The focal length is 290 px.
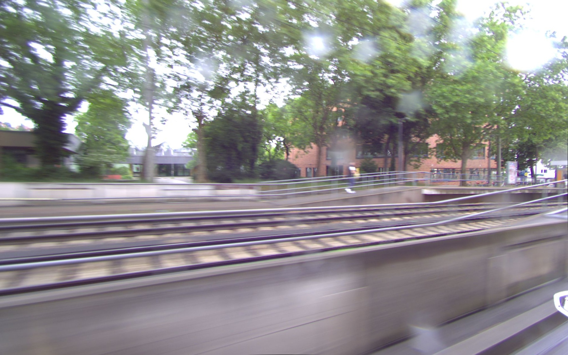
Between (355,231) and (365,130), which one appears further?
(365,130)

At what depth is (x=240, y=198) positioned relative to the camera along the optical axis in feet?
44.4

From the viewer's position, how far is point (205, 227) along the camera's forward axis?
8101mm

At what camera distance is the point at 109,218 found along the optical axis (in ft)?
27.1

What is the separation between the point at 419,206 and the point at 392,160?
22.4 meters

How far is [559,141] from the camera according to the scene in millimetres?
36434

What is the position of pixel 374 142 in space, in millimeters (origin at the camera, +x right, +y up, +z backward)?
(7785, 3158, -25552)

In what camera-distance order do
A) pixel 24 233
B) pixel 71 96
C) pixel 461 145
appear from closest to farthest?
pixel 24 233 → pixel 71 96 → pixel 461 145

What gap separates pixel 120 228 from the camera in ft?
23.1

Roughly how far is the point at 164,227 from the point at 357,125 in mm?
20107

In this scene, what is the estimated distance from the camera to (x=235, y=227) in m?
8.30

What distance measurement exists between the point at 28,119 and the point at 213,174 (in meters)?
14.3

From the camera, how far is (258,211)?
10.6m

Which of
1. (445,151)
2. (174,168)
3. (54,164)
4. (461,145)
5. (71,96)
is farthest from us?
(174,168)

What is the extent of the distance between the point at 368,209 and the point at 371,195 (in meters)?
1.80

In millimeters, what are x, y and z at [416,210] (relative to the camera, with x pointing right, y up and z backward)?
(5767, -1297, -12860)

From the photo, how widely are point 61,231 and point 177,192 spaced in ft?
18.6

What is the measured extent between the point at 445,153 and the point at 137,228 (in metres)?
41.0

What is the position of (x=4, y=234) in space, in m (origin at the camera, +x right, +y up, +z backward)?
(-5.81, -1.09, -6.00)

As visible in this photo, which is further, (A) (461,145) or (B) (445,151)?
(B) (445,151)

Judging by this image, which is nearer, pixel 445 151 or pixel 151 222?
pixel 151 222

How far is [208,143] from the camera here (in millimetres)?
26580

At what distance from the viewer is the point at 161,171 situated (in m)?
58.7
